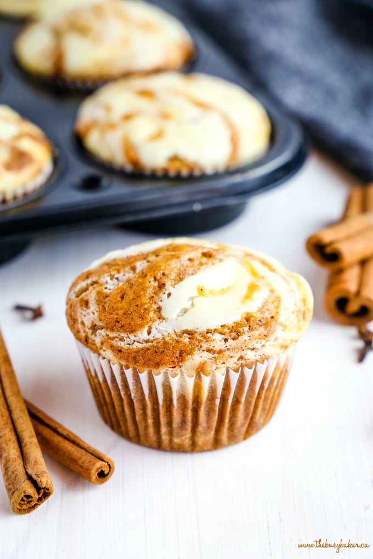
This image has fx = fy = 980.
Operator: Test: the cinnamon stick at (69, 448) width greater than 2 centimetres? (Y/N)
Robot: N.
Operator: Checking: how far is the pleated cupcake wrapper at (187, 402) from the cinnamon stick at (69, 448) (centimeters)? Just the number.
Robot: 3.8
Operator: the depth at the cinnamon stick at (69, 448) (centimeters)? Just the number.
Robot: 29.4
